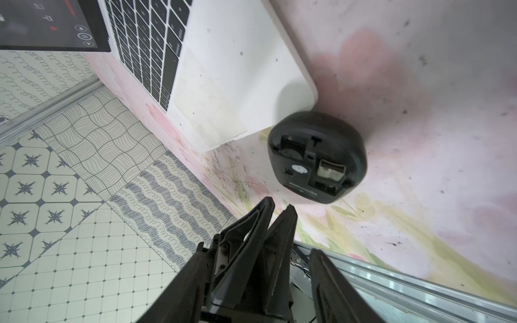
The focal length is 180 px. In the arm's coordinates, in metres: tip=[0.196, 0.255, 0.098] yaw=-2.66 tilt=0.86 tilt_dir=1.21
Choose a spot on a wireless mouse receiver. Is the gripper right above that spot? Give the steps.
Wireless mouse receiver: pixel (331, 169)
Going straight down, the gripper lands at: (313, 183)
Error right in the image: about 0.004 m
Error up in the image: about 0.023 m
Image right, in the arm's axes = (cos(yaw), sin(yaw)) = (cos(-2.66), sin(-2.66)) = (-0.886, -0.463)
Image up, in the arm's axes = (-sin(yaw), cos(yaw)) = (0.463, -0.886)
Move = error right * image right + error up * image up = 0.004 * (-0.886, -0.463) + 0.023 * (0.463, -0.886) = (0.007, -0.022) m
Goal = tip + move = (0.196, 0.255) + (0.007, -0.022) = (0.203, 0.233) m
Length of the move = sqrt(0.007^2 + (-0.022)^2) = 0.023 m
Lined up (within 0.02 m)? 0.023 >= 0.02, so no
